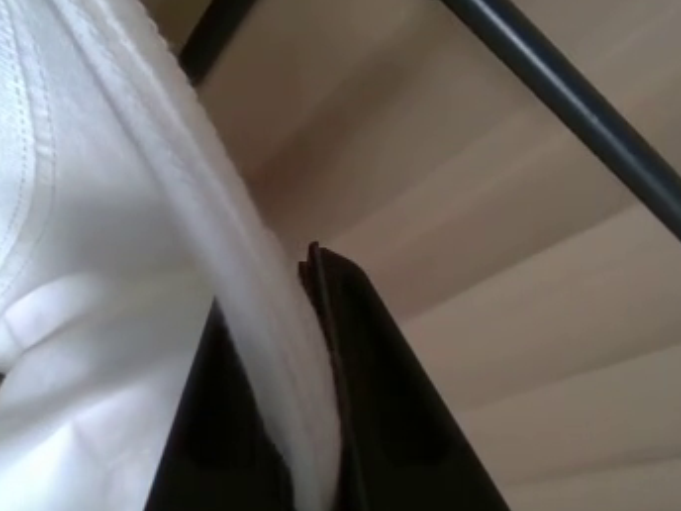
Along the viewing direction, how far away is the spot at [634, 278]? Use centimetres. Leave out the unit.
72.7
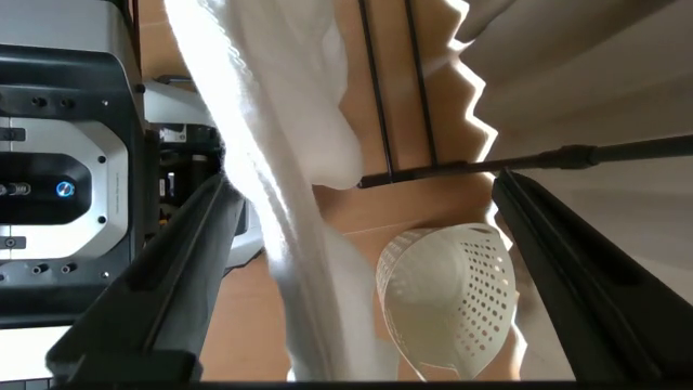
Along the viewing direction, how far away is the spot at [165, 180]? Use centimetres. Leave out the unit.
93.9
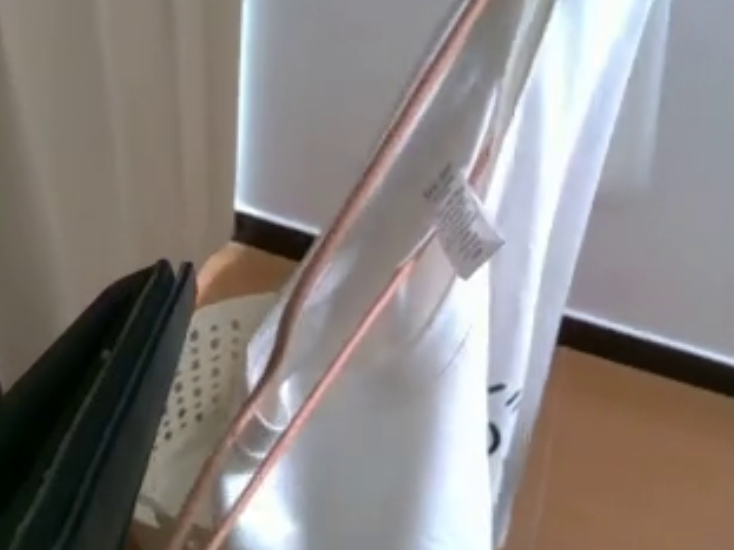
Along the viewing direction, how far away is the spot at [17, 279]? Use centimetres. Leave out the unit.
93.7
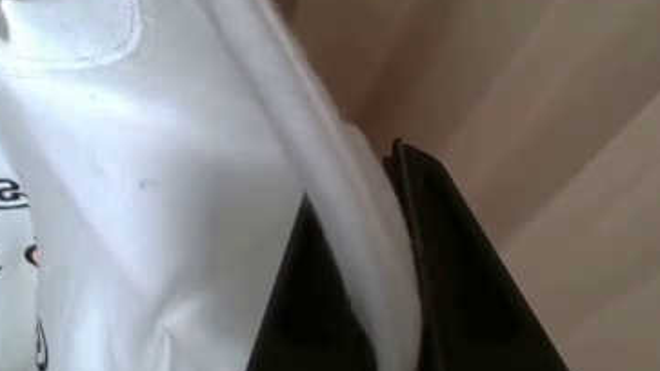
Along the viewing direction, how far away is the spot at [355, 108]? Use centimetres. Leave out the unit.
80.2
